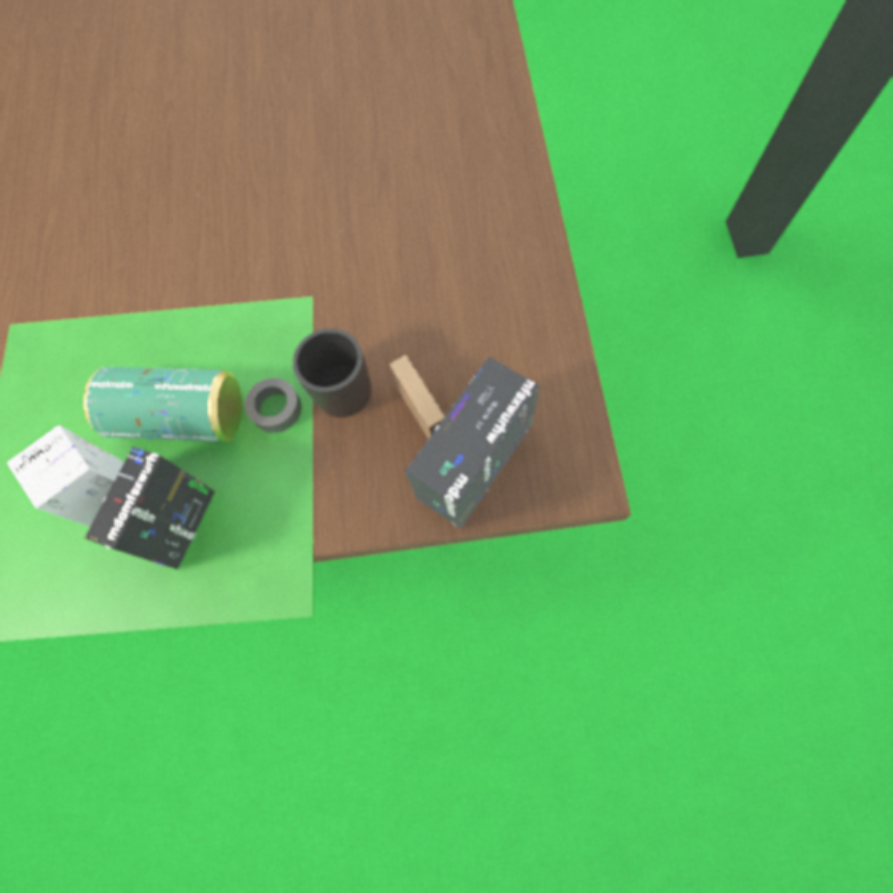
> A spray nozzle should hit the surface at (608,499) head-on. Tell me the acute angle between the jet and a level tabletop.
90°
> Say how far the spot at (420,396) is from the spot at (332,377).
10.8 centimeters
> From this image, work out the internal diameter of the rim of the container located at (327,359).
5.4 centimeters
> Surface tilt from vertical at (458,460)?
90°
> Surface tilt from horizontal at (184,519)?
90°
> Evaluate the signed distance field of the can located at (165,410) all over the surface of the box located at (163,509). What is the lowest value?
3.2 centimeters
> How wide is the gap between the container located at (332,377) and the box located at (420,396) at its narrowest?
2.1 centimeters
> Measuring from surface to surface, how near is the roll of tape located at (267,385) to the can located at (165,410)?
0.7 centimeters
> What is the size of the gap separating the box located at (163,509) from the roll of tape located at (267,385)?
7.2 centimeters
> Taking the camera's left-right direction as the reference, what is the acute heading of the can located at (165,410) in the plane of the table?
4°
